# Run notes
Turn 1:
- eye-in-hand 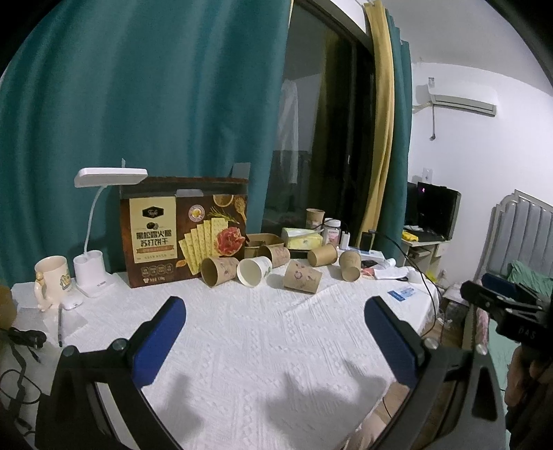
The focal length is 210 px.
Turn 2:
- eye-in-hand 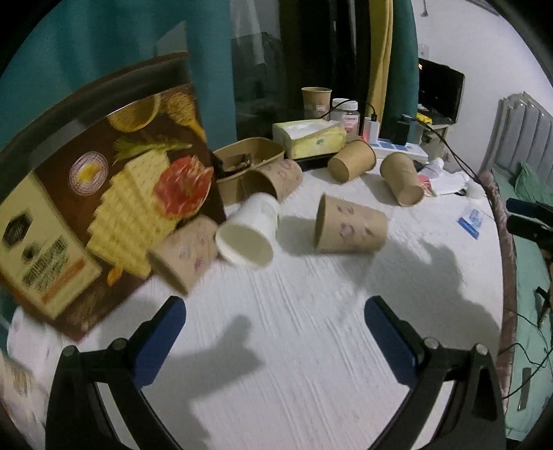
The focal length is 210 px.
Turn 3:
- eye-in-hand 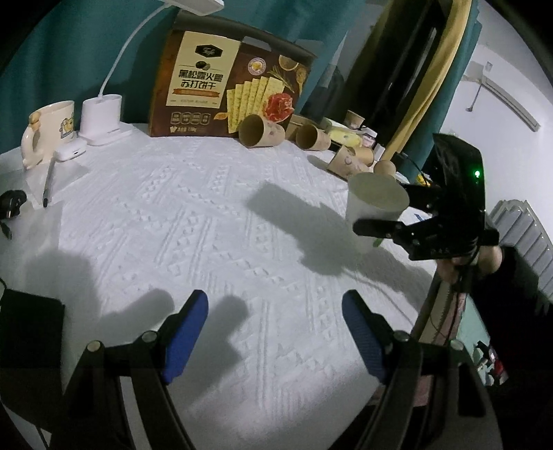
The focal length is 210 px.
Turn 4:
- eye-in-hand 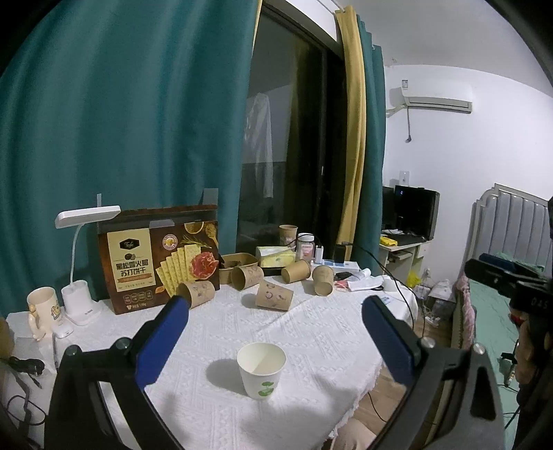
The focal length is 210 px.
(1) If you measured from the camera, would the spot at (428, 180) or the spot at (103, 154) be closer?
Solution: the spot at (103, 154)
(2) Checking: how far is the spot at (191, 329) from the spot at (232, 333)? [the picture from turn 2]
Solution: around 5.0 centimetres
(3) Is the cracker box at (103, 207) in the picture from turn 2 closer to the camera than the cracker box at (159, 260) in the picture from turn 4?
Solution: yes
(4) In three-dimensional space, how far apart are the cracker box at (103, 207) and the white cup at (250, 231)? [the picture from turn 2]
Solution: around 17.1 centimetres
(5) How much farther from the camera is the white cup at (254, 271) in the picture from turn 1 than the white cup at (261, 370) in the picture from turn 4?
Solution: 22.9 centimetres
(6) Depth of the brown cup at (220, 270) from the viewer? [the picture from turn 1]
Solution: around 49.2 centimetres
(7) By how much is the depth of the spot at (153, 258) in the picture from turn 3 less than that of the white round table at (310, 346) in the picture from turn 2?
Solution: 3.2 centimetres
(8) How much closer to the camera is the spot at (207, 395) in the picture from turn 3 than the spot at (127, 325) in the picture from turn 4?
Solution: 28.4 centimetres
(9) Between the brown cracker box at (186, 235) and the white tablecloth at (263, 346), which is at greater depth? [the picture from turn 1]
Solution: the brown cracker box
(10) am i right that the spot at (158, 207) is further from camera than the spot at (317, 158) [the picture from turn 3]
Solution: no
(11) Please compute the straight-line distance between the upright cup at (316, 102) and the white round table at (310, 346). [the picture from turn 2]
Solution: around 50.3 centimetres
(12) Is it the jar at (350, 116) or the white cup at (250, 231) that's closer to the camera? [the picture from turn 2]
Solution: the white cup
